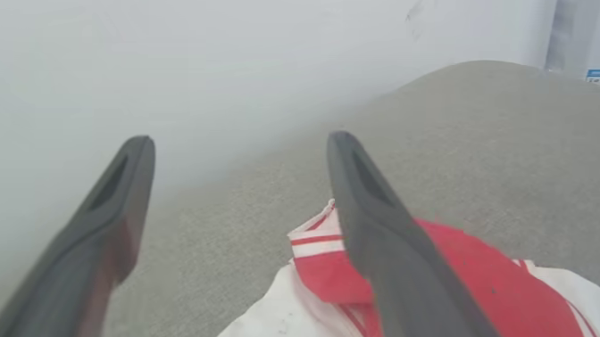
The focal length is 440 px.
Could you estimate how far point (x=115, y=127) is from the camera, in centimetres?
About 51.6 centimetres.
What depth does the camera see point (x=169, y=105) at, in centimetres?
About 54.8 centimetres.
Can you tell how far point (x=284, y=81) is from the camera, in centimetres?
About 65.1 centimetres.
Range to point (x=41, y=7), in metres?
About 0.410 metres.
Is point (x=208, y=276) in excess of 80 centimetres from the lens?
No.
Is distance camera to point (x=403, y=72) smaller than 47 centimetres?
No.
